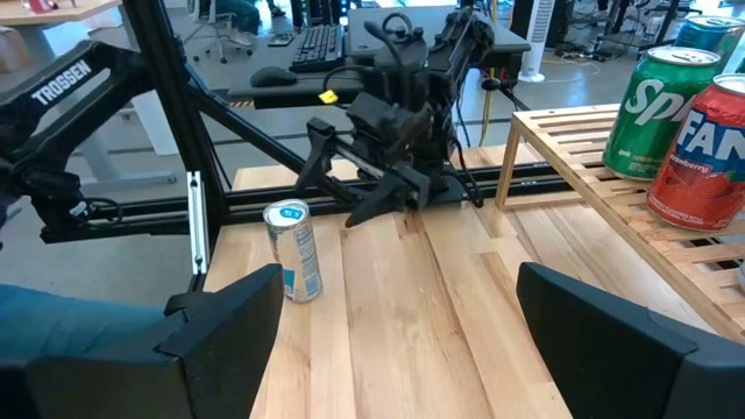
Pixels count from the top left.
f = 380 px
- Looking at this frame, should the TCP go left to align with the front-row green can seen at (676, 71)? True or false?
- False.
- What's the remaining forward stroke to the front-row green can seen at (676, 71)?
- Roughly 25.6 cm.
